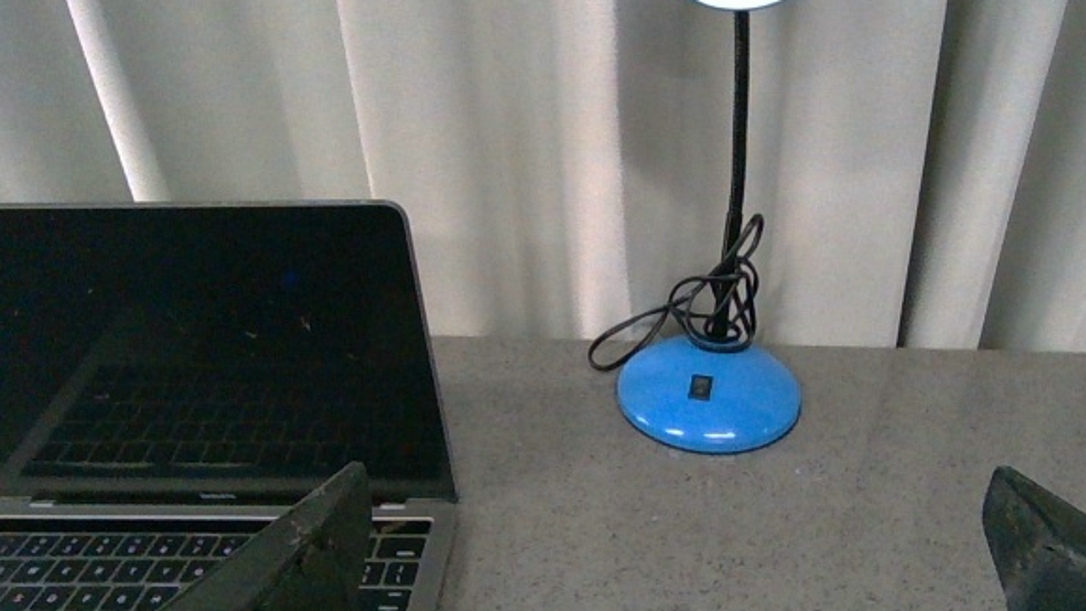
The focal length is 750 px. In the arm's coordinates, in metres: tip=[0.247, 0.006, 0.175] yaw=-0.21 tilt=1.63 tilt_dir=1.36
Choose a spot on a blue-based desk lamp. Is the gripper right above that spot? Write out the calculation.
Blue-based desk lamp: pixel (713, 393)
Spot straight below the gripper: below the image
Offset right in the image ≈ 0.064 m
Offset up in the image ≈ 0.375 m
Image right, in the arm's axes = (cos(yaw), sin(yaw)) = (cos(-0.21), sin(-0.21)) = (0.978, -0.208)
Image up, in the arm's axes = (-sin(yaw), cos(yaw)) = (0.208, 0.978)
Move = offset right × image right + offset up × image up = 0.064 × (0.978, -0.208) + 0.375 × (0.208, 0.978) = (0.141, 0.353) m
New position = tip + move = (0.247, 0.006) + (0.141, 0.353) = (0.388, 0.359) m
Distance to move = √(0.141² + 0.353²) = 0.380 m
Lined up (within 0.02 m)? 0.380 ≥ 0.02, so no
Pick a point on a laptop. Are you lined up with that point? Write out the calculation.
Laptop: pixel (128, 572)
Spot straight below the gripper: below the image
Offset right in the image ≈ -0.288 m
Offset up in the image ≈ 0.235 m
Image right, in the arm's axes = (cos(yaw), sin(yaw)) = (cos(-0.21), sin(-0.21)) = (0.978, -0.208)
Image up, in the arm's axes = (-sin(yaw), cos(yaw)) = (0.208, 0.978)
Move = offset right × image right + offset up × image up = -0.288 × (0.978, -0.208) + 0.235 × (0.208, 0.978) = (-0.233, 0.290) m
New position = tip + move = (0.247, 0.006) + (-0.233, 0.290) = (0.014, 0.296) m
Distance to move = √((-0.233)² + 0.290²) = 0.372 m
Lined up (within 0.02 m)? 0.372 ≥ 0.02, so no
